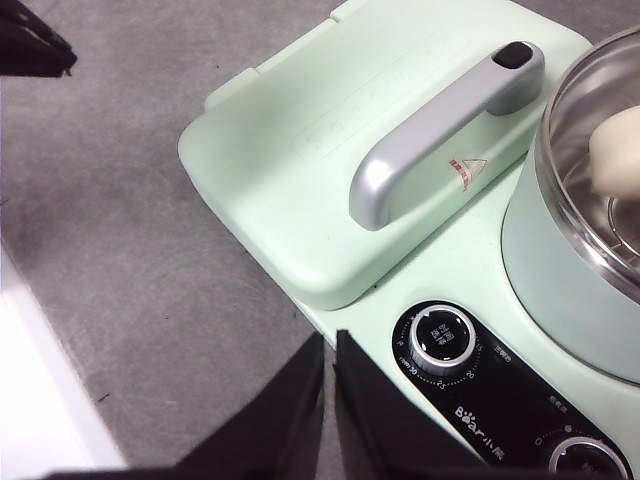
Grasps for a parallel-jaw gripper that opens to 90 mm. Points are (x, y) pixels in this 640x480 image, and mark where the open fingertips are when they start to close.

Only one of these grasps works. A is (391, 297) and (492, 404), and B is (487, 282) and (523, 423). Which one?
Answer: A

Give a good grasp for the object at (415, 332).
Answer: [[419, 293], [458, 405]]

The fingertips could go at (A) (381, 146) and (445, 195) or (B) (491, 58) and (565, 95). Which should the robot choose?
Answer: A

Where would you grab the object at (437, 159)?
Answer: [[385, 125], [489, 182]]

